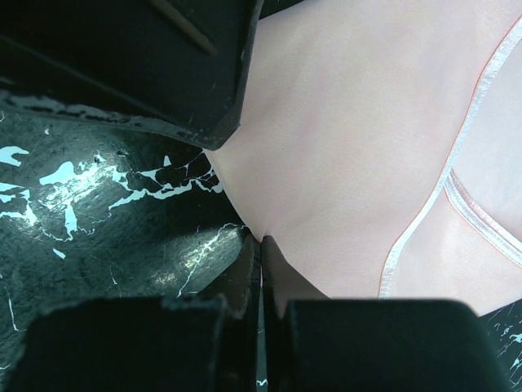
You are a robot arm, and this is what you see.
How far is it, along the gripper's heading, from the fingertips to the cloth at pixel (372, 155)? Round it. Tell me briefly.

5 centimeters or so.

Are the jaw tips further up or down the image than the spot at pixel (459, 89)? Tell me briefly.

The jaw tips are further down in the image.

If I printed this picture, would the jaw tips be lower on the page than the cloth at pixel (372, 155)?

Yes.

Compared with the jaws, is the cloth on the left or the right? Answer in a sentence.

That's right.

